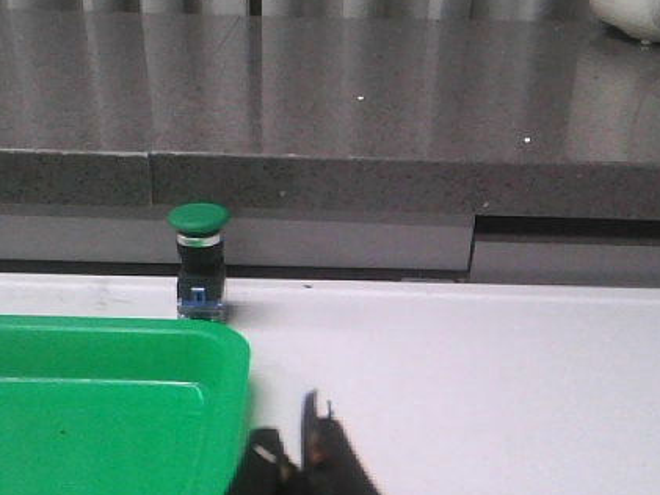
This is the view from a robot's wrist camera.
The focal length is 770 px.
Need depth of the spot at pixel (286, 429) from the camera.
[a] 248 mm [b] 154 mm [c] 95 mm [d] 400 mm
[d] 400 mm
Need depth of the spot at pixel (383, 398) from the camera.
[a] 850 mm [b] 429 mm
[b] 429 mm
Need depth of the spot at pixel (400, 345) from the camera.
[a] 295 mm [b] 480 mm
[b] 480 mm
